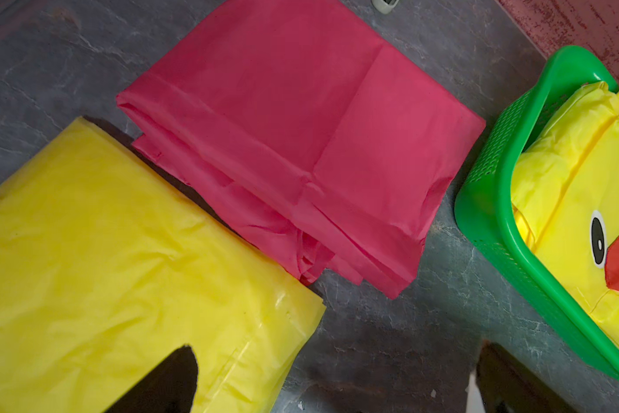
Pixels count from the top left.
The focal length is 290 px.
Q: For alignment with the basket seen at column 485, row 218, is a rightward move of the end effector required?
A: Yes
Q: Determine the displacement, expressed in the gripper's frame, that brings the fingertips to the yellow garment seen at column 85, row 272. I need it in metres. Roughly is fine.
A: Shift 0.17 m to the left, 0.05 m down and 0.09 m forward.
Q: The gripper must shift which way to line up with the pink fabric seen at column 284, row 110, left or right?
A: My answer: left.
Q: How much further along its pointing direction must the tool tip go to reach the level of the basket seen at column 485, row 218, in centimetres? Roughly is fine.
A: Roughly 19 cm.
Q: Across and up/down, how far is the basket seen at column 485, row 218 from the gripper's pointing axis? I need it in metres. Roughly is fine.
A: To center the basket seen at column 485, row 218 on the tool axis, the gripper moves 0.15 m to the right and 0.07 m down.
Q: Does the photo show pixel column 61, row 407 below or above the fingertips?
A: Pixel column 61, row 407 appears below the fingertips in the photo.
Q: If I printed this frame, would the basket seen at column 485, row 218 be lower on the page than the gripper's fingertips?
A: No.
